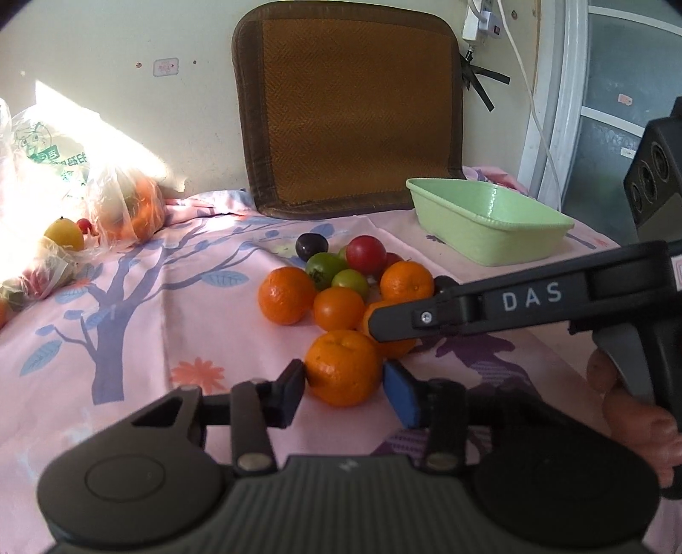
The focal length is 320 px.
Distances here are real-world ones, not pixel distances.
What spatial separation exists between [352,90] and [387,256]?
12.16 inches

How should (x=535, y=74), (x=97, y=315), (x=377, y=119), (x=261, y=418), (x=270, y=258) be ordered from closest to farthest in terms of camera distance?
(x=261, y=418) < (x=97, y=315) < (x=270, y=258) < (x=377, y=119) < (x=535, y=74)

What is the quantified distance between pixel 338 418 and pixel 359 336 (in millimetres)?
44

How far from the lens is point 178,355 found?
17.3 cm

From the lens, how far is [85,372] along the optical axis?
0.487 feet

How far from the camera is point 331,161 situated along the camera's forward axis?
44.7 centimetres

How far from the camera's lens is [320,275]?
0.234 metres

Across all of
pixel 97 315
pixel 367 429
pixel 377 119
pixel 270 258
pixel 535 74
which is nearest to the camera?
pixel 367 429

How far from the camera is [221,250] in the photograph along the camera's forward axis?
296mm

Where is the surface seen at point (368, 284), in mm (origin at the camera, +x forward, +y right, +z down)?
(232, 14, -7)

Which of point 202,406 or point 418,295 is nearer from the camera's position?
point 202,406

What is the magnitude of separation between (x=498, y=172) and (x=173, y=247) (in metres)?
0.619

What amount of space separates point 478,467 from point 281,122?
447 mm

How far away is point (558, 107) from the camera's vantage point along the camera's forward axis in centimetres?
53.2

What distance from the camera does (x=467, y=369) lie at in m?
0.183

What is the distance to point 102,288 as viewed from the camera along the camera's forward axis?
0.742 feet

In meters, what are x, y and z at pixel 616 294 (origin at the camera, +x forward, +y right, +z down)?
(0.070, 0.079, 0.000)

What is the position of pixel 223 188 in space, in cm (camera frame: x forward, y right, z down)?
(41.9, -18.1, -15.1)

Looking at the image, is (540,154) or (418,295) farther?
(540,154)

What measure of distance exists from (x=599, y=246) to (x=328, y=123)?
0.480 metres

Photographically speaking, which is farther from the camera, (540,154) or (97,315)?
(540,154)

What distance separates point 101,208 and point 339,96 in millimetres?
347

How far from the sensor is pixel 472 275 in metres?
0.283
